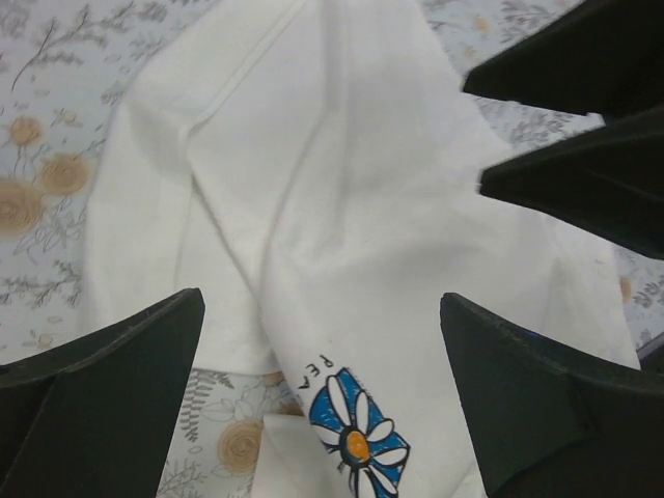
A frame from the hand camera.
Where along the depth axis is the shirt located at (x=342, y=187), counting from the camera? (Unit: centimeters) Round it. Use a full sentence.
The shirt located at (x=342, y=187) lies at roughly 36 cm from the camera.
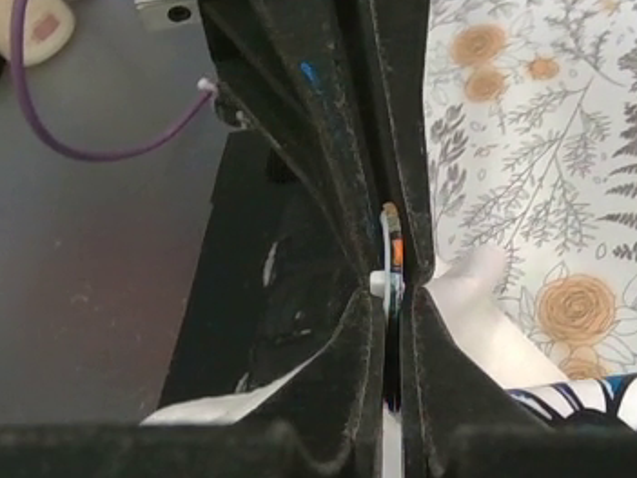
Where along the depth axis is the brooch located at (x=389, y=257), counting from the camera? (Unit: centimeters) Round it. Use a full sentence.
The brooch located at (x=389, y=257) lies at roughly 15 cm from the camera.
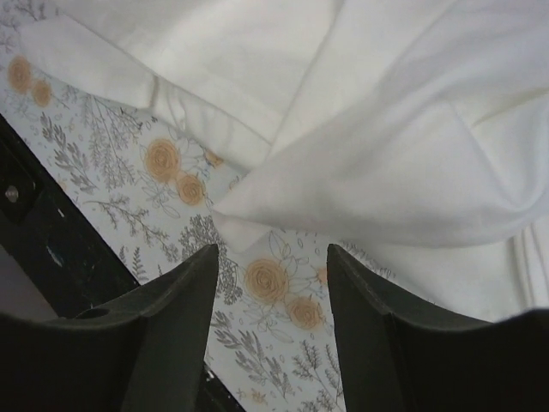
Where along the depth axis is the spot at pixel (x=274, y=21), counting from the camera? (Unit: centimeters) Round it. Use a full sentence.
The spot at pixel (x=274, y=21) lies at roughly 23 cm from the camera.
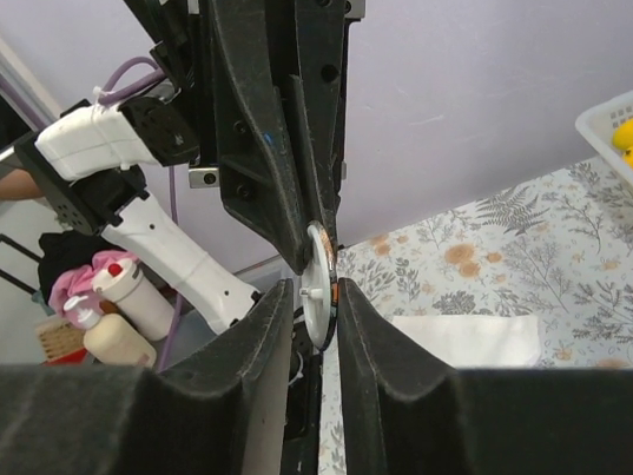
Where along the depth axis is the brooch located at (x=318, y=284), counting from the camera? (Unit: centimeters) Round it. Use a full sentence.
The brooch located at (x=318, y=284) lies at roughly 15 cm from the camera.
